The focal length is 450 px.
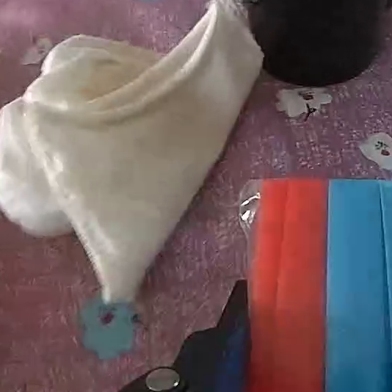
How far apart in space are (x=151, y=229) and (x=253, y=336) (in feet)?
0.15

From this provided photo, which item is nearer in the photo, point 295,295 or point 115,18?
point 295,295

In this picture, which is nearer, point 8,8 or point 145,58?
point 145,58

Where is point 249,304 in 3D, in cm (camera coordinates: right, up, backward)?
(1.2, -2.6, -10.7)

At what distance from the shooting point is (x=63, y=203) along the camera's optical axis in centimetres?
12.8

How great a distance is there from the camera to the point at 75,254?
0.15m

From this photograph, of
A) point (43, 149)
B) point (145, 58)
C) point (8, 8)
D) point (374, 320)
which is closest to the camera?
point (374, 320)

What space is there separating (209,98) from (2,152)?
70 mm

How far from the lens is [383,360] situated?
0.305 feet

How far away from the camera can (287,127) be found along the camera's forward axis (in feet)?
0.53

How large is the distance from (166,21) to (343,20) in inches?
3.77

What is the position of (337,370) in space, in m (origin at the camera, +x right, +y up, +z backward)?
(0.030, -0.041, -0.095)

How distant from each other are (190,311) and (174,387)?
0.06 meters

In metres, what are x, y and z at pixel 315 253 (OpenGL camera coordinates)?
(0.029, -0.014, -0.109)

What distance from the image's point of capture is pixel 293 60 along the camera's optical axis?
163 mm

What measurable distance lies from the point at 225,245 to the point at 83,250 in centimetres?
5.0

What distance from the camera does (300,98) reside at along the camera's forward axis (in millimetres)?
166

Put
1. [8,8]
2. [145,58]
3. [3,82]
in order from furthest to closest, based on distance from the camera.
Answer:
[8,8]
[3,82]
[145,58]

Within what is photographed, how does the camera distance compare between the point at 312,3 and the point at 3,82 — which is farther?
the point at 3,82

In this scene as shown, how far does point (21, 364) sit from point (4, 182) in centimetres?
5.8

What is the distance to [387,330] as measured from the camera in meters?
0.10

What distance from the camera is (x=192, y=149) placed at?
0.15 metres

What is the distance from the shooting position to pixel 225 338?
9.4 centimetres
